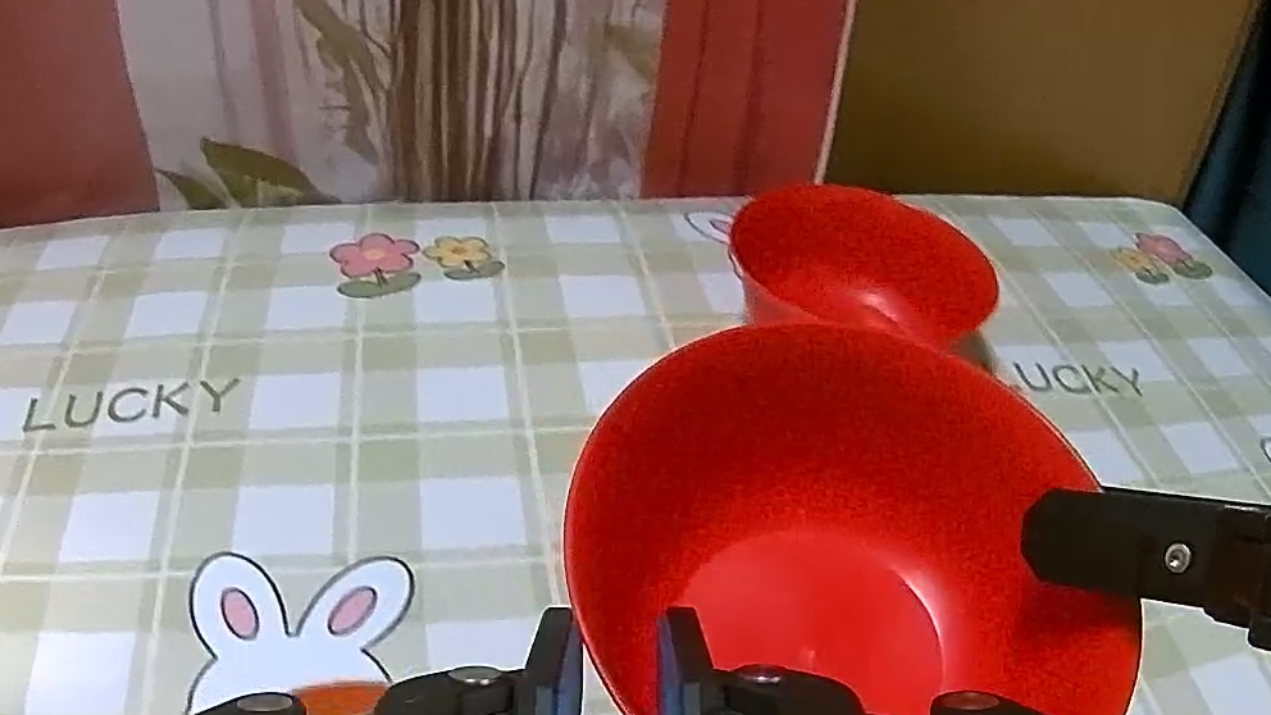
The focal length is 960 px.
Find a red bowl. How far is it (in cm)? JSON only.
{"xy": [811, 251], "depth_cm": 43.2}
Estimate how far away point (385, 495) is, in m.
0.33
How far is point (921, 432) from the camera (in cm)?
20.7
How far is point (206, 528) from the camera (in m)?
0.31
